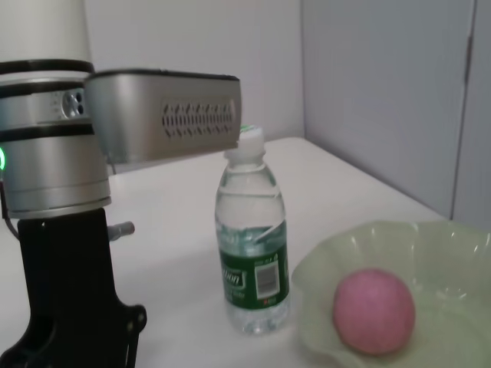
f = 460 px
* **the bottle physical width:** 5.9 cm.
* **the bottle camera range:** 37.2 cm.
